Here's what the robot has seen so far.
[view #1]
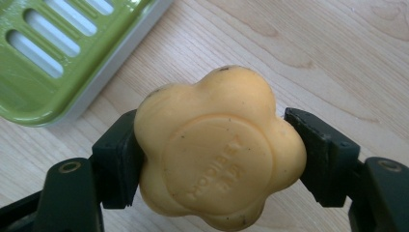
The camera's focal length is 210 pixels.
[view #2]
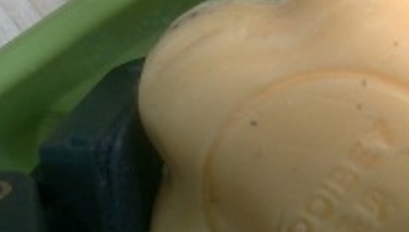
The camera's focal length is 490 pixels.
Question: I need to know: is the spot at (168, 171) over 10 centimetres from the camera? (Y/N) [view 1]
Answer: N

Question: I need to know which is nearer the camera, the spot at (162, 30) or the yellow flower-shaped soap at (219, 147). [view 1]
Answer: the yellow flower-shaped soap at (219, 147)

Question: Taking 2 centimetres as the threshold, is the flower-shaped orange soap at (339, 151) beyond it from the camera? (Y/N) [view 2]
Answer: Y

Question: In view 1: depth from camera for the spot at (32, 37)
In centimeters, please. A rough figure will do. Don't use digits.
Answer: thirteen centimetres

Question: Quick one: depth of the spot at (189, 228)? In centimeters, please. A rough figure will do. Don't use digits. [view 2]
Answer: seven centimetres

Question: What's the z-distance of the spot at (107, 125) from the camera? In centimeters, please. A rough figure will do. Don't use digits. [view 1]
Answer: fourteen centimetres

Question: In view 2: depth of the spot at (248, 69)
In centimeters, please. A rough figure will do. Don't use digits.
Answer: six centimetres

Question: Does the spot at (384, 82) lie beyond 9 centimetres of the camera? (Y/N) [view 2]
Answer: N

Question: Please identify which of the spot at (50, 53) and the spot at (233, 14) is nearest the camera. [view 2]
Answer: the spot at (233, 14)

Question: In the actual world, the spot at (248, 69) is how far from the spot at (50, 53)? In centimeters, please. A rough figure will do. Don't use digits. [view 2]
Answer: five centimetres

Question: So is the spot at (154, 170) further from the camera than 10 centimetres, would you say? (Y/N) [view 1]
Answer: N

